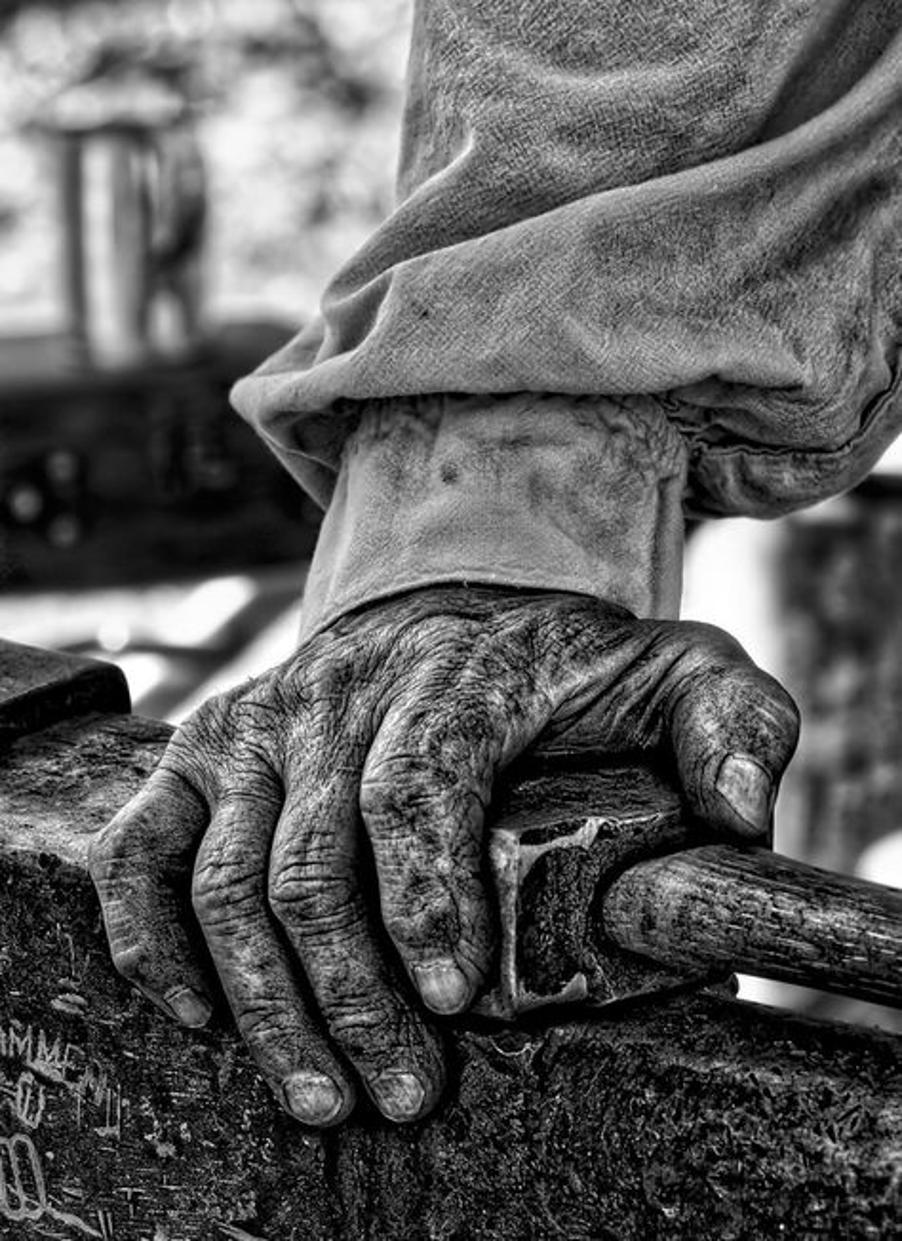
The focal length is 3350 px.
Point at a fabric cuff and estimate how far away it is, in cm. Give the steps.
Pixel: (503, 501)
Opposite edges: (324, 520), (682, 490)
Apparent span = √((682 - 324)² + (520 - 490)²) = 359 px
Physical span ≈ 9.1 cm
Distance = focal length · physical span / apparent span = 3350 · 9.1 / 359 = 84.9 cm
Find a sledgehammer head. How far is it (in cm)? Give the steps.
Pixel: (571, 882)
Opposite edges: (552, 1004), (598, 769)
Apparent span = √((598 - 552)² + (1004 - 769)²) = 239 px
Physical span ≈ 5.4 cm
Distance = focal length · physical span / apparent span = 3350 · 5.4 / 239 = 75.7 cm
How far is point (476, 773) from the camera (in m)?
0.760
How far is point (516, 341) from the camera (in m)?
0.830
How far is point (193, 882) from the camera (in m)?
0.772
